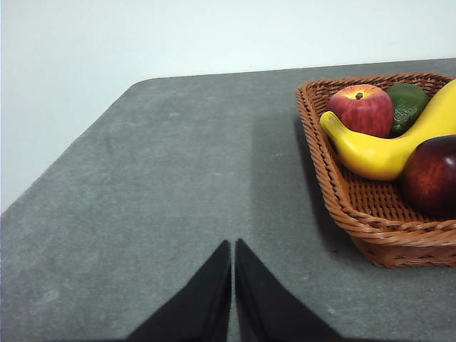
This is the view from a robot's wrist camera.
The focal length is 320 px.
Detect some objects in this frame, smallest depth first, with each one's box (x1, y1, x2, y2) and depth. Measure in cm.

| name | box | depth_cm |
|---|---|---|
| brown wicker basket | [296, 73, 456, 267] | 19.8 |
| dark red apple | [402, 135, 456, 218] | 25.4 |
| yellow banana | [320, 80, 456, 180] | 29.2 |
| dark red apple | [326, 84, 394, 138] | 32.3 |
| green avocado | [385, 83, 429, 138] | 36.2 |

